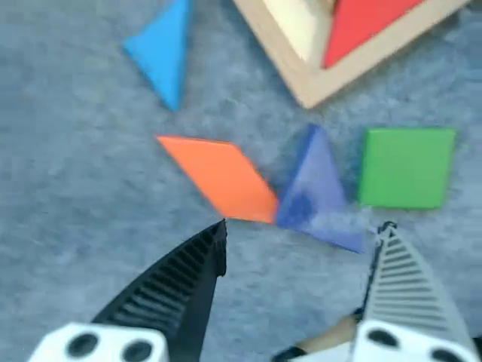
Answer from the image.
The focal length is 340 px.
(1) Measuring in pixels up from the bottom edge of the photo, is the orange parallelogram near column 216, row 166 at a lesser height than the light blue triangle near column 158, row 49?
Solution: yes
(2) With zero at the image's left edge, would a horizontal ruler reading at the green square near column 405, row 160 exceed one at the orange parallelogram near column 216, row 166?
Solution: yes
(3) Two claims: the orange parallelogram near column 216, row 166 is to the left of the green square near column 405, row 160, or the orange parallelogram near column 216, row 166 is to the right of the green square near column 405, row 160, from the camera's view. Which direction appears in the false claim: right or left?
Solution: right
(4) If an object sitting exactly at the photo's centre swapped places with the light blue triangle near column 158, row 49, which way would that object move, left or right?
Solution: left
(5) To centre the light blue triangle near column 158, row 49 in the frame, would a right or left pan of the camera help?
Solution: left
